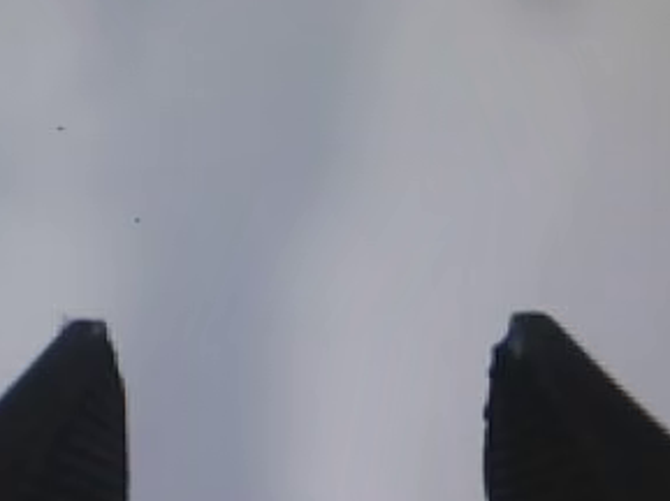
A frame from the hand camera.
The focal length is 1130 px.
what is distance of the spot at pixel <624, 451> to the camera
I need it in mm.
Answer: 92 mm
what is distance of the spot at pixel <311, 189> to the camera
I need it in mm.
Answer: 319 mm
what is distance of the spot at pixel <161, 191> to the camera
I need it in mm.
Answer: 317 mm
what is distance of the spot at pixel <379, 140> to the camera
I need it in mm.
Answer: 318 mm
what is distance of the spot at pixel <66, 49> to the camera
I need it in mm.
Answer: 312 mm
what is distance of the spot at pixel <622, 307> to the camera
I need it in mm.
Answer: 325 mm
